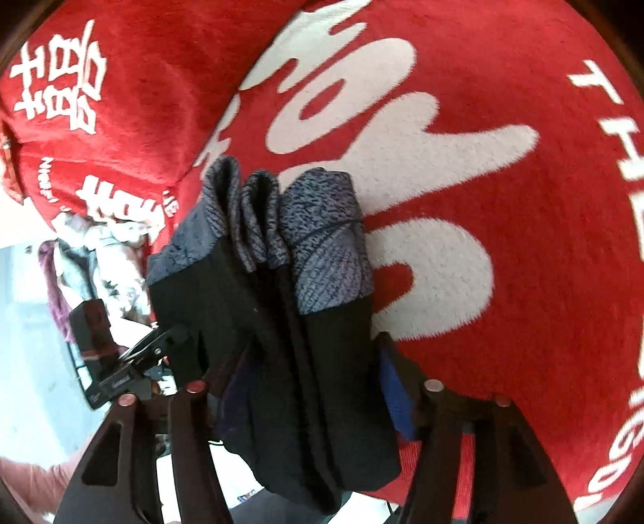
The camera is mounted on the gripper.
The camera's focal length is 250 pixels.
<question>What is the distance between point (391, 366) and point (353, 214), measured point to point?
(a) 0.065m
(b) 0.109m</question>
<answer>a</answer>
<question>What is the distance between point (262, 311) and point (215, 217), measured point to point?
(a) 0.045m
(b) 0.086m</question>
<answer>a</answer>
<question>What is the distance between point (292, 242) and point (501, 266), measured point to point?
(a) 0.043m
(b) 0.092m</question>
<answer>b</answer>
